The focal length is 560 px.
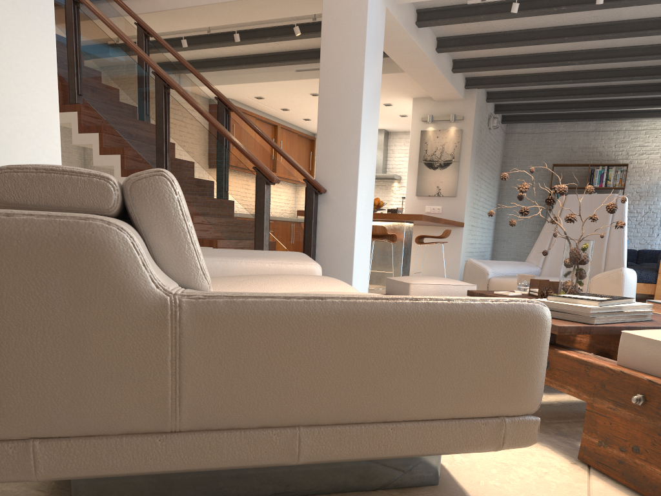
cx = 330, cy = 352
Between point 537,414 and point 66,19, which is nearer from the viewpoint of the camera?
point 537,414

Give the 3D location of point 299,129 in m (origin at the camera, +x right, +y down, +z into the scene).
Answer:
(-0.65, -4.73, 11.92)

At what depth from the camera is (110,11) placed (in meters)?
5.93

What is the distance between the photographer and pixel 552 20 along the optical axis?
6.17 m

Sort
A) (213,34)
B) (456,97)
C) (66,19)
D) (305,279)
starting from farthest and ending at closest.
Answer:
1. (456,97)
2. (213,34)
3. (66,19)
4. (305,279)

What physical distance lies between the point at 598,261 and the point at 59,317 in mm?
3673

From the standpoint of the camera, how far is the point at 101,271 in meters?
0.91

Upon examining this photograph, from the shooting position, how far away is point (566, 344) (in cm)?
240

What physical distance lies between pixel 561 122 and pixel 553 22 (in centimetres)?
535

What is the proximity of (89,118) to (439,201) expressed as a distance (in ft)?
18.1

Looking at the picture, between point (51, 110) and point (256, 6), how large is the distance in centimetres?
434

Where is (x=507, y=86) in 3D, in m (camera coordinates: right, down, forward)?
(2.62, -3.94, 8.34)

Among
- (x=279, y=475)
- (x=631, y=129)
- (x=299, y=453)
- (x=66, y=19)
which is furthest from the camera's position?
(x=631, y=129)

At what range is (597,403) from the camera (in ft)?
5.32

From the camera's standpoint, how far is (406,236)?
24.0ft

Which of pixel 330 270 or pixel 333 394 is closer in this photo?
pixel 333 394

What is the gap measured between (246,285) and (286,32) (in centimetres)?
568

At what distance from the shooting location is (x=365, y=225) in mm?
5492

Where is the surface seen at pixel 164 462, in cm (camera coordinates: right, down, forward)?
(-30, 20, 101)

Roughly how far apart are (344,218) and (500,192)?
299 inches

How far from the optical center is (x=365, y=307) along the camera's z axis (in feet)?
3.47

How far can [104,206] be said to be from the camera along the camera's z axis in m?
1.13
